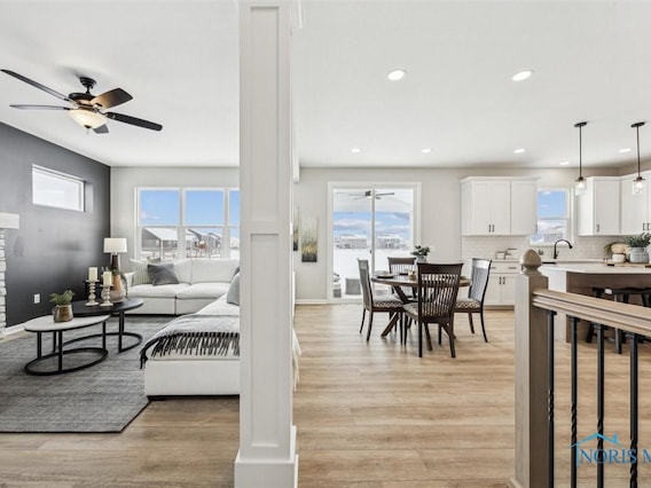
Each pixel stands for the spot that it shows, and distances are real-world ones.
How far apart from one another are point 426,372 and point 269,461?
5.76 feet

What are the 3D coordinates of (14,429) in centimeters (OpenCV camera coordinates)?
(-186, 111, 198)

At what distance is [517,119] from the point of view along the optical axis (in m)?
3.72

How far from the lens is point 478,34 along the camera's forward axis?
2.18m

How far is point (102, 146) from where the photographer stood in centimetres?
487

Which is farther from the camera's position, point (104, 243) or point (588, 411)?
point (104, 243)

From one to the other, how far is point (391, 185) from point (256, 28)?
191 inches

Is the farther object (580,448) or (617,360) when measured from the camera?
(617,360)

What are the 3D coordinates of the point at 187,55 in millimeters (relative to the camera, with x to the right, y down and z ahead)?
(-1057, -1443, 2518)

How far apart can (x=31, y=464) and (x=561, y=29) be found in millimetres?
3990

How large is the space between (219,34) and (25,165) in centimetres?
376

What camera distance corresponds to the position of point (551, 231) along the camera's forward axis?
598 cm

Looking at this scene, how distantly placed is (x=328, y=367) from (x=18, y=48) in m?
3.43

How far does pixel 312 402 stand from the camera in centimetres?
229

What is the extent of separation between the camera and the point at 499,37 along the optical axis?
2201mm

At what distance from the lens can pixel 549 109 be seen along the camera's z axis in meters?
3.41

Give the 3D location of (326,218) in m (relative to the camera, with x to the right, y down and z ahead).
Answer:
(0.01, -0.47, 6.04)

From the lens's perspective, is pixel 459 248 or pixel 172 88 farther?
pixel 459 248

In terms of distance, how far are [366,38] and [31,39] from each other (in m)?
2.33

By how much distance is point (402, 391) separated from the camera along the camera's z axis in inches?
96.6

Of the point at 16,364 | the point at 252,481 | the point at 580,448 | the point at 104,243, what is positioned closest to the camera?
the point at 252,481

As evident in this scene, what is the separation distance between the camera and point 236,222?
6212 mm

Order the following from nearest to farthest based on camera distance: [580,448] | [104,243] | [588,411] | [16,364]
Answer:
[580,448] < [588,411] < [16,364] < [104,243]
